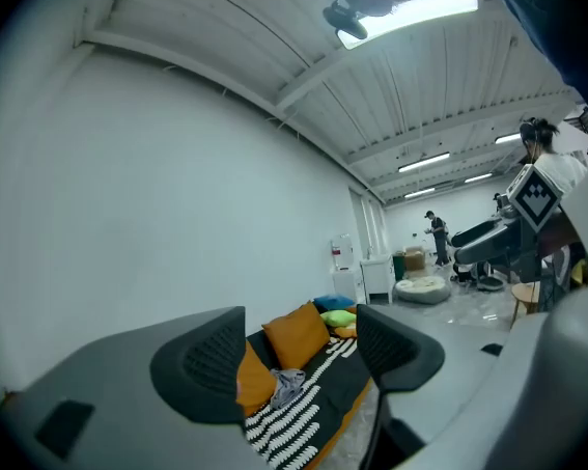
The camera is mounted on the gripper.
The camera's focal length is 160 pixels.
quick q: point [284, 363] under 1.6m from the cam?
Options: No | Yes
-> Yes
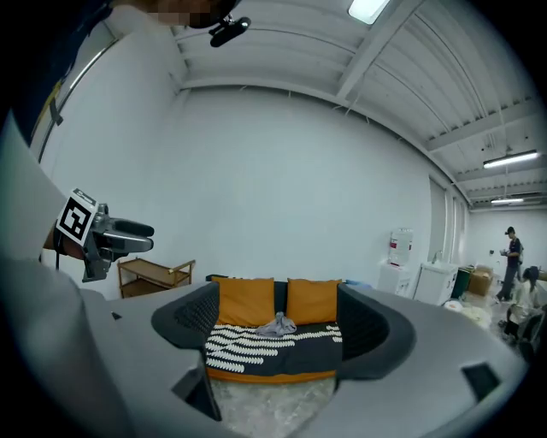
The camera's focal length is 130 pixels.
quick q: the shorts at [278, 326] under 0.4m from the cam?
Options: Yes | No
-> No
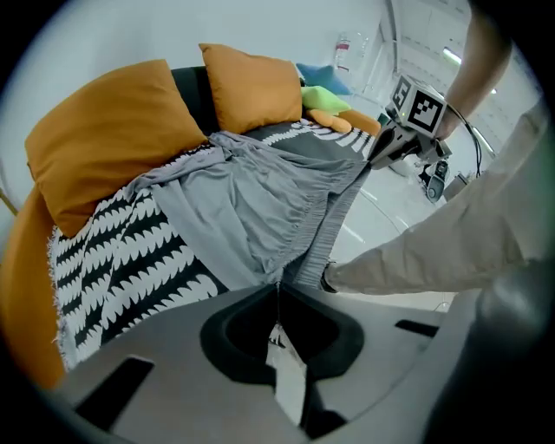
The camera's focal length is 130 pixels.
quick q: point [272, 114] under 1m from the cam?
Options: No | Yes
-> Yes
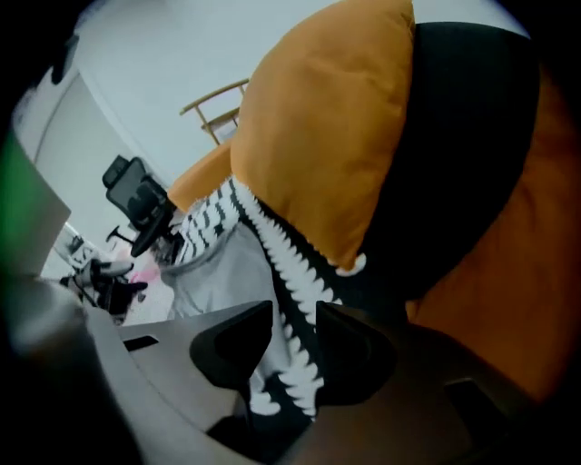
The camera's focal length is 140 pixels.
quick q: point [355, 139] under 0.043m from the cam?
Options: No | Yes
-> No
